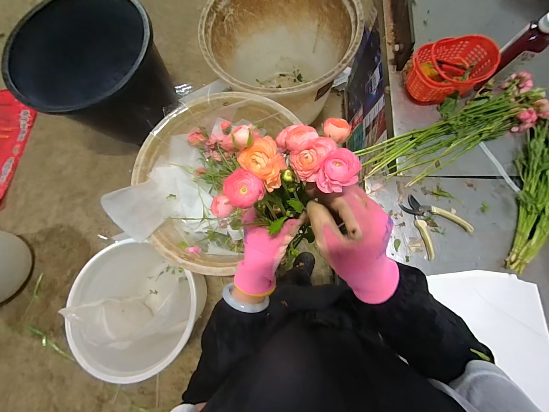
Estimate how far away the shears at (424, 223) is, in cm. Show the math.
Edges: (399, 203), (435, 255)
Real size parallel to the image plane ≈ 15.8 cm
Size in pixels = √((435 − 399)² + (255 − 203)²) = 63 px
Focal length ≈ 230 px
Distance from the camera = focal length × real size / size in pixels = 230 × 15.8 / 63 = 57.7 cm
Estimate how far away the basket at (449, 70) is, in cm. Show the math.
Edges: (404, 82), (499, 47)
Real size parallel to the image plane ≈ 27.9 cm
Size in pixels = √((499 − 404)² + (82 − 47)²) = 101 px
Distance from the camera = focal length × real size / size in pixels = 230 × 27.9 / 101 = 63.5 cm
